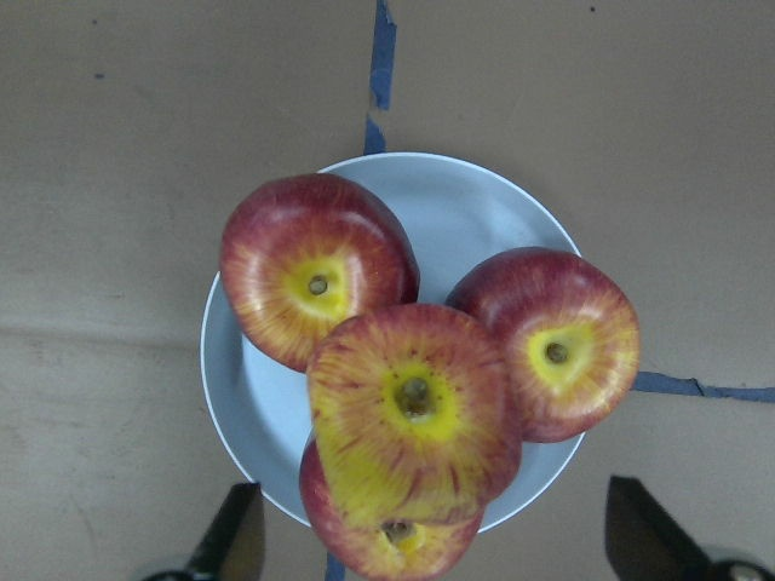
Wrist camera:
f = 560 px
Query: find the forward offset of the plate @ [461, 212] from the fingertips along the tool axis
1. 4.3 in
2. 8.7 in
Result: 1. 4.3 in
Query: left or right to line up w/ the plate?
1. left
2. right
Result: 2. right
Query: wrist cam: the plate above or below the jaws' center line, how far
1. 3.3 in down
2. 3.3 in up
Result: 2. 3.3 in up
